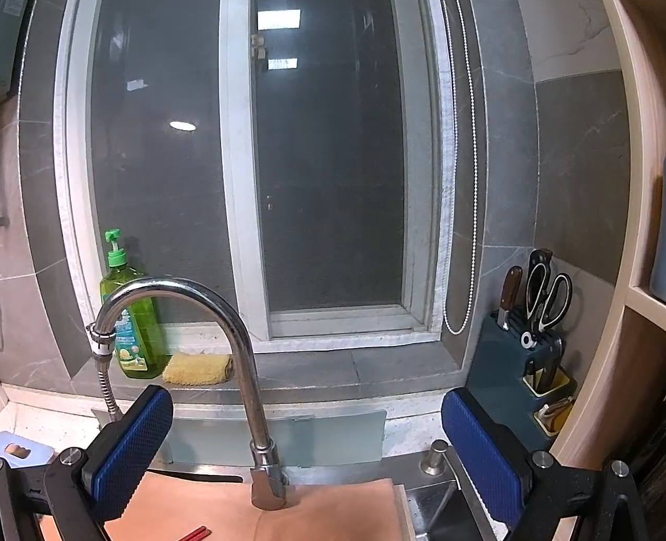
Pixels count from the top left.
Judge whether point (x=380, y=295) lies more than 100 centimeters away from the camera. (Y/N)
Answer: N
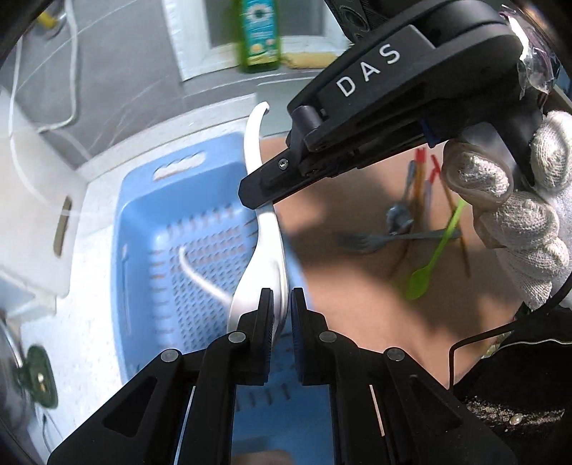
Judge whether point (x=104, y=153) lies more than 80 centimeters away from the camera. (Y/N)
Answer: N
